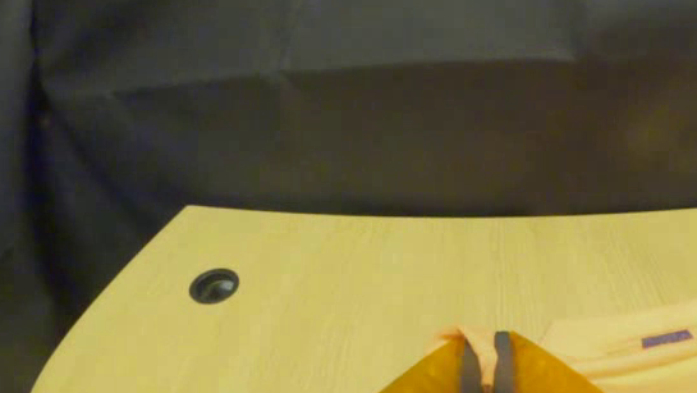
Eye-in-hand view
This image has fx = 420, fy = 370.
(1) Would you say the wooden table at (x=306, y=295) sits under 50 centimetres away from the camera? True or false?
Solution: true
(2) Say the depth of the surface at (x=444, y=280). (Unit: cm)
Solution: I'd estimate 35.9 centimetres.
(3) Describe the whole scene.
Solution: A pale wood-grain tabletop with a round dark hole on its left side stands in front of a dark, creased cloth-like backdrop. At the bottom, orange-yellow gripper fingers with dark tips pinch some peach-coloured fabric. More of the peach fabric lies at the lower right, with a small purplish label on it.
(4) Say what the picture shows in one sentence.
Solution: A gripper with orange-yellow fingers holds a piece of peach-coloured fabric over a light wood-grain table.
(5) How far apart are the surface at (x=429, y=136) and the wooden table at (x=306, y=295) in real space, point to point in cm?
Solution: roughly 21.9 centimetres
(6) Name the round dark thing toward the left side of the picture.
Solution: A cable hole in the tabletop
